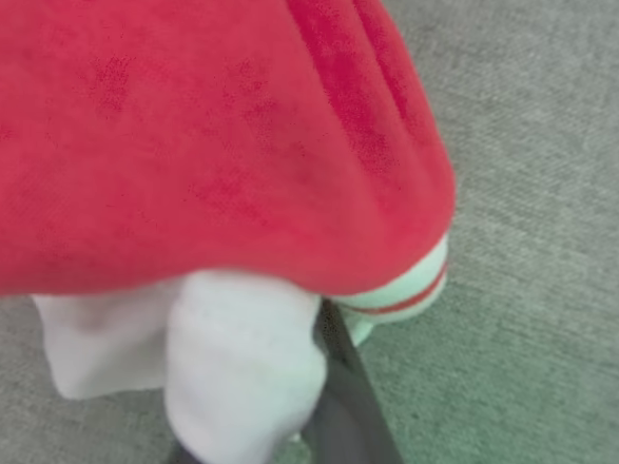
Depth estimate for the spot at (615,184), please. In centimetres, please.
It's roughly 10.6 centimetres from the lens.
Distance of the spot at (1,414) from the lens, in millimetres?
It's roughly 104 millimetres from the lens.
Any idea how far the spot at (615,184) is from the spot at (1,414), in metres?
Best guess: 0.131 metres.
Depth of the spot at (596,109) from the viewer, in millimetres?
The spot at (596,109) sits about 106 millimetres away.
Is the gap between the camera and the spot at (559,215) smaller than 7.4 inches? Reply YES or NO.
YES
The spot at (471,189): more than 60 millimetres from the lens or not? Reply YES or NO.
YES
